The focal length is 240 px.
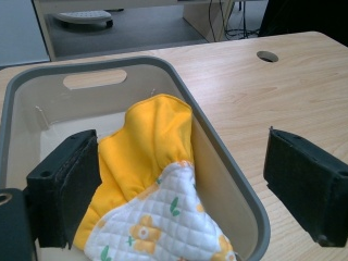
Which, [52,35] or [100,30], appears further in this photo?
[100,30]

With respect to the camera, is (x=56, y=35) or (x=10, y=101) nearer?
(x=10, y=101)

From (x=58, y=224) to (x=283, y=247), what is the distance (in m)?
0.262

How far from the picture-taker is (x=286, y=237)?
265 mm

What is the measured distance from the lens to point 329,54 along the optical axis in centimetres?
59.3

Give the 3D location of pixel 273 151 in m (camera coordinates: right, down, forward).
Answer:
(0.039, 0.008, 0.095)

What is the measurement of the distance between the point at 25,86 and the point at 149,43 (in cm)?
155.6

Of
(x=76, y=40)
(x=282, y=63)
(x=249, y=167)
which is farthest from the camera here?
(x=76, y=40)

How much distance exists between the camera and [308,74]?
20.15 inches

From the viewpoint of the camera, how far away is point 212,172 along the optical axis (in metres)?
0.241

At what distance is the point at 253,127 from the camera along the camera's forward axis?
37.7 cm

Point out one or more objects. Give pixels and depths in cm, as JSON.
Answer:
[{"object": "grey bin", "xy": [223, 180], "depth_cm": 22.6}]

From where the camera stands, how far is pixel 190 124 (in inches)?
9.88

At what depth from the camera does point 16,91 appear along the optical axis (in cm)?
25.3

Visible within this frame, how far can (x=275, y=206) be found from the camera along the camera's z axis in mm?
288

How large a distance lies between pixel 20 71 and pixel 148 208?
14.36 inches

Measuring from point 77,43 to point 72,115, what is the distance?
4.861 ft

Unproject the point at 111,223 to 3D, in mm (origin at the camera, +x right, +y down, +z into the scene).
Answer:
(-57, 85, 211)
